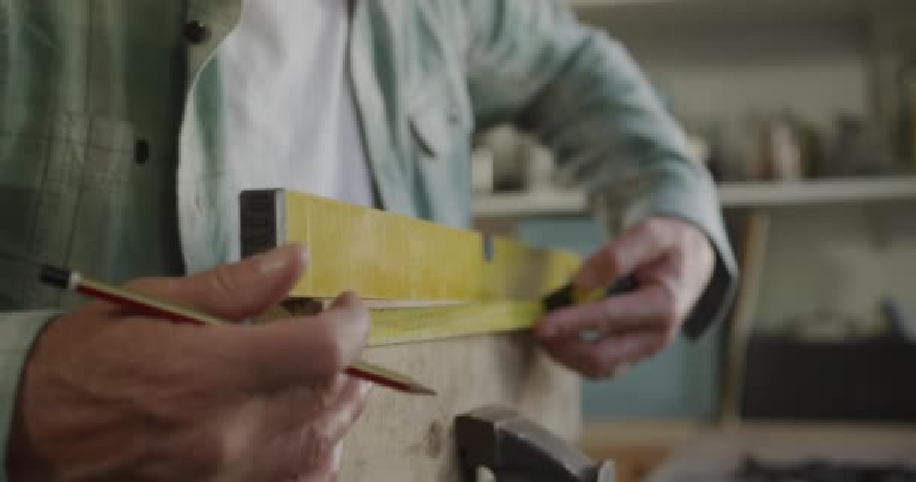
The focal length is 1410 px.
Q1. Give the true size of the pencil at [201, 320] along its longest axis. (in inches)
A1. Roughly 6.5 inches at its longest.

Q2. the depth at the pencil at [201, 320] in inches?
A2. Looks like 23.0 inches.

